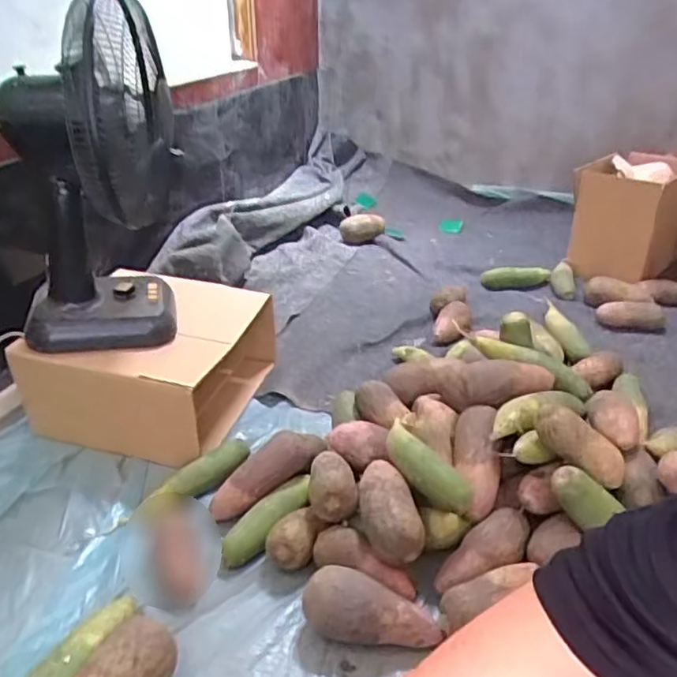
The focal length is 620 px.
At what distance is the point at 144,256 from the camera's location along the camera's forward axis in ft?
5.000

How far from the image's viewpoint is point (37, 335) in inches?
41.72

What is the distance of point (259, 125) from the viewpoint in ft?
6.877

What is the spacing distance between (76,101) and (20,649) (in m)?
0.705

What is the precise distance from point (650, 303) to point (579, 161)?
85.7 centimetres

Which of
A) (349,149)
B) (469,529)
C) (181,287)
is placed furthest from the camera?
(349,149)

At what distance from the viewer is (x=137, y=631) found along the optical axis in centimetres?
68.9

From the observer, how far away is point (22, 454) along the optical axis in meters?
1.089

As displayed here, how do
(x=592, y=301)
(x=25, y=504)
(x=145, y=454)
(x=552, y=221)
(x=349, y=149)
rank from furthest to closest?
(x=349, y=149), (x=552, y=221), (x=592, y=301), (x=145, y=454), (x=25, y=504)

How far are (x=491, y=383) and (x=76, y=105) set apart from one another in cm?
72.1

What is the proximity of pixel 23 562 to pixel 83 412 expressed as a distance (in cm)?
25.3

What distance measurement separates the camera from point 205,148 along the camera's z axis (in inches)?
69.57

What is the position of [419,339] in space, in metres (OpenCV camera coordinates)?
(0.189, 0.003, 1.449)

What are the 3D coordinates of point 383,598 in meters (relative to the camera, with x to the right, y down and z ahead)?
(0.054, 0.317, 0.757)

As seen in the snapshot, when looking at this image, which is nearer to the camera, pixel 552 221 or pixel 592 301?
pixel 592 301

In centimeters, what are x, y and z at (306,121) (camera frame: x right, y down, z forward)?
(-12.7, -86.3, 247.2)

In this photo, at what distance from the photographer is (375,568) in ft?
2.681

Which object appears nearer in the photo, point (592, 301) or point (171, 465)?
point (171, 465)

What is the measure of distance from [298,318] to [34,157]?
716mm

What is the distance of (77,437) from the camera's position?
109.9cm

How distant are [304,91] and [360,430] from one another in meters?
1.790

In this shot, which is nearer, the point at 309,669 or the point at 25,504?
the point at 309,669

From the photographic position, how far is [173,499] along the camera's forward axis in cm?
96.7
